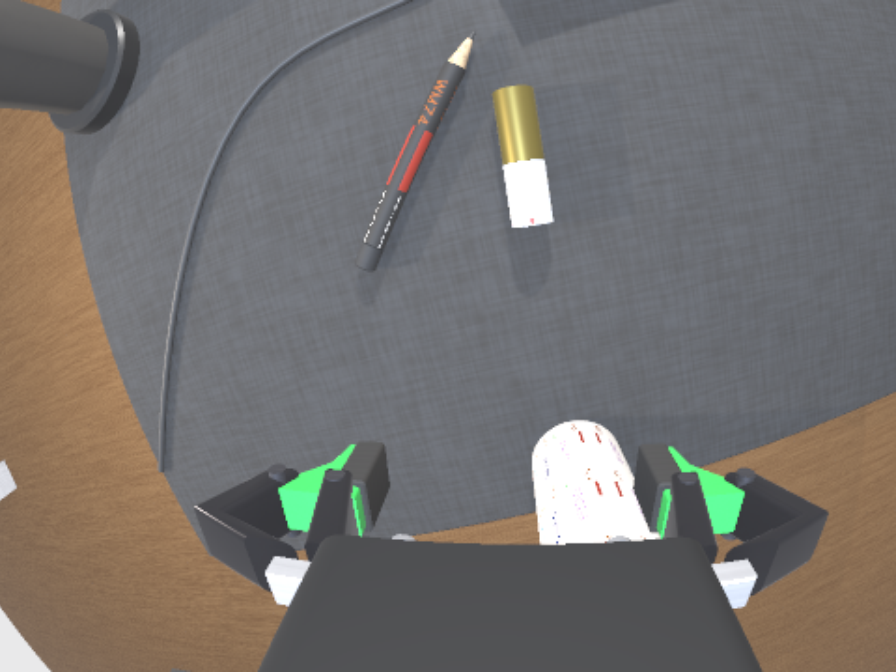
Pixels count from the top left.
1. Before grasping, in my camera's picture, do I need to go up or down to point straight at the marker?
Up in the wrist-cam view.
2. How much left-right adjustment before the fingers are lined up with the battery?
Looks like 0.5 centimetres right.
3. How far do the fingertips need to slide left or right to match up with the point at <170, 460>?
It comes to 25.2 centimetres left.
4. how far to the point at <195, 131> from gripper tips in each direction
19.2 centimetres left, 12.4 centimetres up and 14.1 centimetres forward.
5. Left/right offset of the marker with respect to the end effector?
Roughly 4.9 centimetres left for the marker.
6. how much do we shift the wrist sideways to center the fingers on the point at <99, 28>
Around 26.8 centimetres left.
